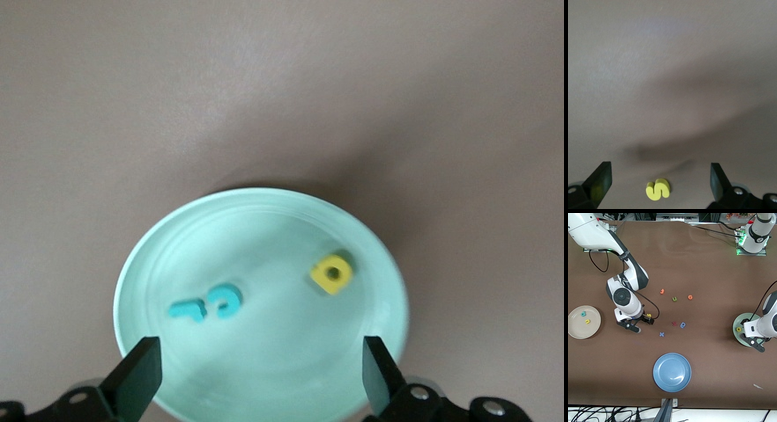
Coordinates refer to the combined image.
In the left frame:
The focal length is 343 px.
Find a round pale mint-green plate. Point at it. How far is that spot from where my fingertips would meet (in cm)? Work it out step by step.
Where the fingertips would meet: at (263, 343), depth ≈ 16.4 cm
Round pale mint-green plate: at (159, 255), depth ≈ 22.4 cm
Forward = object depth - fingertip depth = 22.4 - 16.4 = 6.0 cm
Right of the fingertips ≈ -7.2 cm
Down from the fingertips ≈ -3.6 cm
Straight-line distance = √(forward² + right² + down²) = √(6.0² + (-7.2)² + (-3.6)²) = 10.0 cm
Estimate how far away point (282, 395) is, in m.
0.265
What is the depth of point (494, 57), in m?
0.212
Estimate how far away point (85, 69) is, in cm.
20.4
